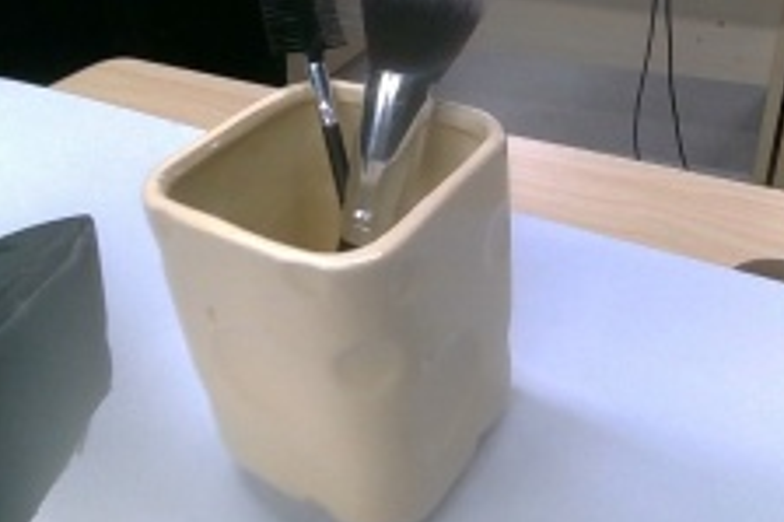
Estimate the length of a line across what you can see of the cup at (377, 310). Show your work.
Real size ≈ 9.7 cm
Edges: (176, 310), (509, 310)
Apparent size = 509 - 176 = 333 px
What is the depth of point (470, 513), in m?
0.23
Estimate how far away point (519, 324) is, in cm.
29.8
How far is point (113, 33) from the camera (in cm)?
148.4
